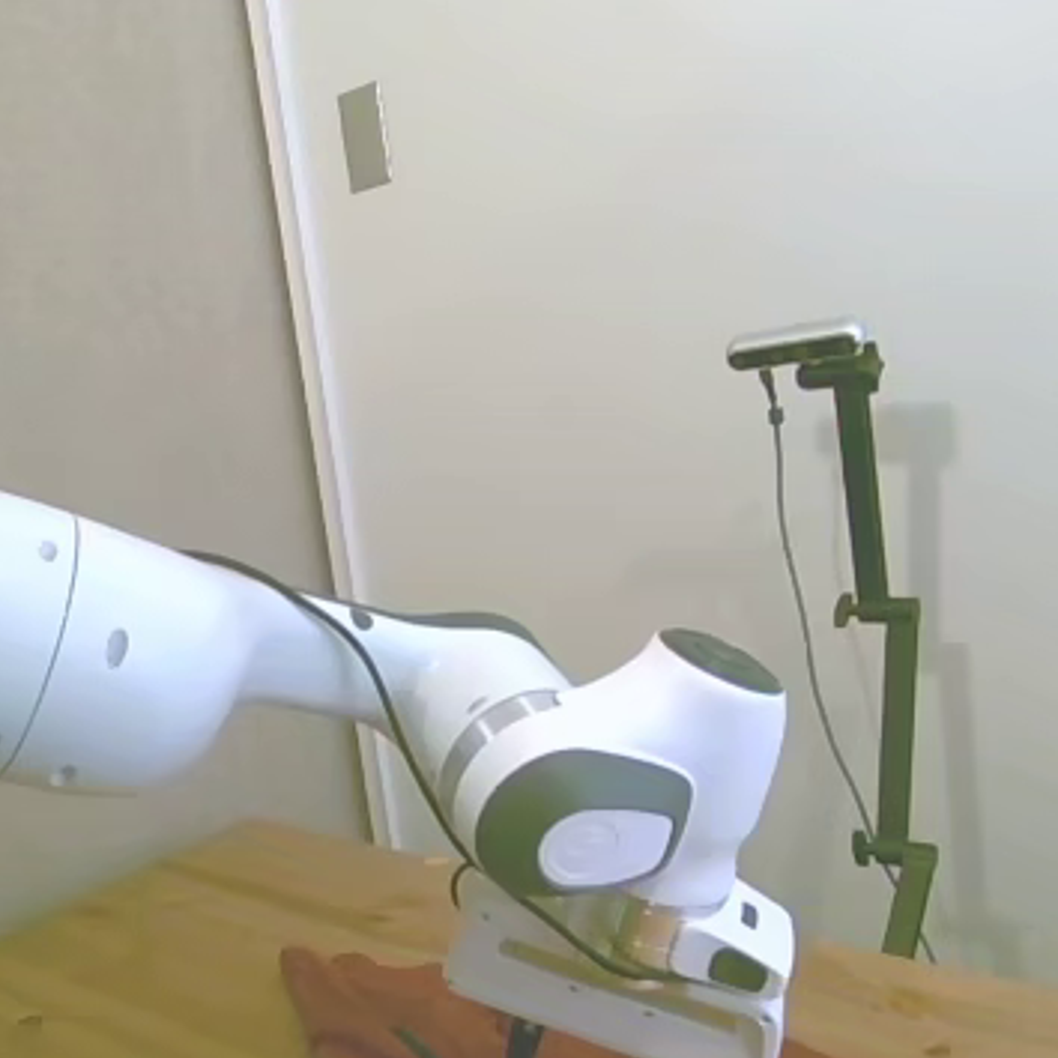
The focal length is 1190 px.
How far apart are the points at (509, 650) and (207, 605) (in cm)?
20.6
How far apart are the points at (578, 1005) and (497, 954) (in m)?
0.06
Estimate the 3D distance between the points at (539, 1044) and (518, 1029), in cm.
1.5
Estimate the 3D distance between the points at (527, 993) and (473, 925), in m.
0.05
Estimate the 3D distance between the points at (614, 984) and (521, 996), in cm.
5.6
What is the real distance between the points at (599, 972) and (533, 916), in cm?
5.0
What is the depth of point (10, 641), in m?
0.42
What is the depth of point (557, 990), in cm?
68.9
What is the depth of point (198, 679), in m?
0.46
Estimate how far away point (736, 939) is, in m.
0.63
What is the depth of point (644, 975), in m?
0.66
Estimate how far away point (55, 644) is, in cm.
43.8
